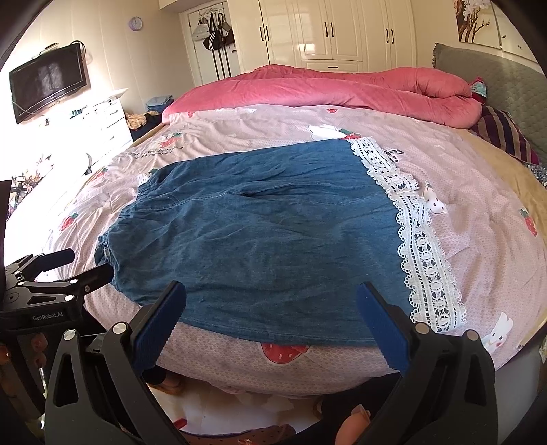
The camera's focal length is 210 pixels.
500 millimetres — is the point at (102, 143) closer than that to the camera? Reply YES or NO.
NO.

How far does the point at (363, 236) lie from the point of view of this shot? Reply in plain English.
Looking through the camera, the point at (363, 236) is about 21.4 centimetres away.

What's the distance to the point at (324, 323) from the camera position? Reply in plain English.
The point at (324, 323) has a depth from the camera of 16.9 centimetres.

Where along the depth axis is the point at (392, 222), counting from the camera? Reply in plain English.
The camera sees the point at (392, 222) at a depth of 21.6 centimetres.

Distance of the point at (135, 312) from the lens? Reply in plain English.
From the lens, the point at (135, 312) is about 21.7 centimetres away.

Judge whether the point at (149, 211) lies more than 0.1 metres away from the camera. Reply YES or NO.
YES.

